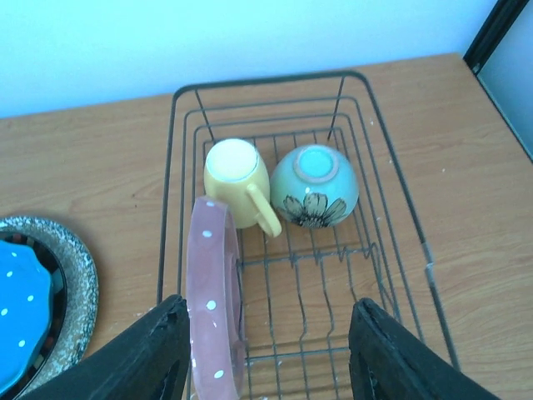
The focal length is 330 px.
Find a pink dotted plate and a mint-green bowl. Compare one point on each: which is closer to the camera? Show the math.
Pink dotted plate: pixel (213, 300), depth ≈ 22.4 cm
Mint-green bowl: pixel (315, 185), depth ≈ 38.8 cm
Compare the depths: 22.4 < 38.8
Closer to the camera: pink dotted plate
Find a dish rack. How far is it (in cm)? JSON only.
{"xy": [266, 82], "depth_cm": 57.4}
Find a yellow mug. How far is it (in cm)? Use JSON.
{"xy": [233, 179], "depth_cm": 34.6}
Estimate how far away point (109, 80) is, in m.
0.540
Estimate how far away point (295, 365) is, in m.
0.367
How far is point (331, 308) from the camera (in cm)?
39.5
